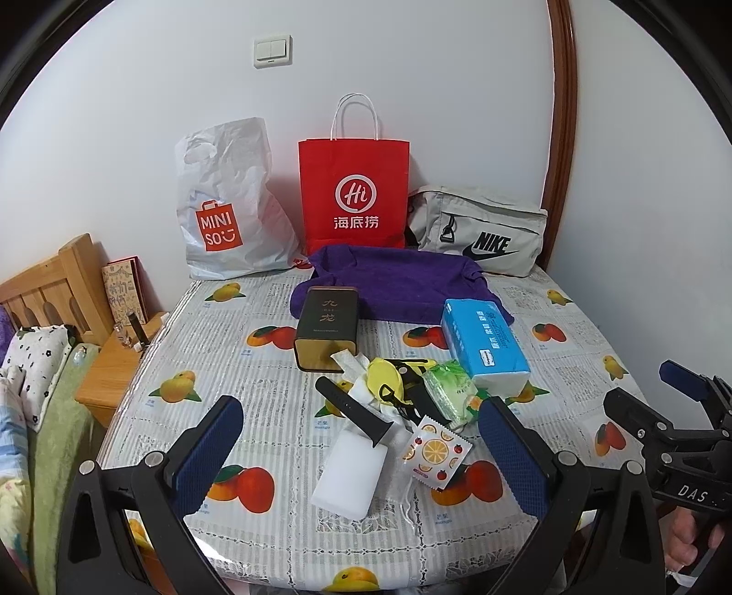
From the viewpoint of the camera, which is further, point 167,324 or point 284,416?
point 167,324

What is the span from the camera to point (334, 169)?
20.14 inches

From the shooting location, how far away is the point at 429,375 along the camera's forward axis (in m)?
0.304

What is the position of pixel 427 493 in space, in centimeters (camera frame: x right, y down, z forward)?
(6.8, 18.1, 24.5)

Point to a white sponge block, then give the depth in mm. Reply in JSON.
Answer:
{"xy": [350, 472], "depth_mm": 233}

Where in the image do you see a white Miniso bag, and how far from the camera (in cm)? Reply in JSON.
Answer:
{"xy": [224, 206], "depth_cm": 44.0}

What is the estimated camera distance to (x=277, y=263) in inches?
22.31

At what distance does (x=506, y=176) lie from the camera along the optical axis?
657 millimetres

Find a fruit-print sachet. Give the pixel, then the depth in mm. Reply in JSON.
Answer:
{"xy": [434, 451], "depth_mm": 261}

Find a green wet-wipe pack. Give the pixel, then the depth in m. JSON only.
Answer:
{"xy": [450, 394], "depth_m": 0.288}

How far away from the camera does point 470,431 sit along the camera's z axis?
0.987ft

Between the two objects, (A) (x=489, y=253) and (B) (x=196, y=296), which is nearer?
(B) (x=196, y=296)

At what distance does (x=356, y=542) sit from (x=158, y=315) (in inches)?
34.74

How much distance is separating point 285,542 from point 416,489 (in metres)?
0.144

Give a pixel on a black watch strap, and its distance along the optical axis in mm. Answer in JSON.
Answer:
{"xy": [352, 410], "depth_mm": 300}

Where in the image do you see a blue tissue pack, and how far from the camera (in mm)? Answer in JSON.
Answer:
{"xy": [484, 343], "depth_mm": 342}

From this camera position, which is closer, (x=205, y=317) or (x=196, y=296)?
(x=205, y=317)

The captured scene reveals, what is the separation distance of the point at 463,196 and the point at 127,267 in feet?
3.089

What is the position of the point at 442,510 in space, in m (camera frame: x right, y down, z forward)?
(0.082, 0.195, 0.228)

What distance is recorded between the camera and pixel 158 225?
2.012ft

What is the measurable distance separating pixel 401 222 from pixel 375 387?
1.374ft

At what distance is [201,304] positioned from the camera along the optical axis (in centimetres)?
49.0

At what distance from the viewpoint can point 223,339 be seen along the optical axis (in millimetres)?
420
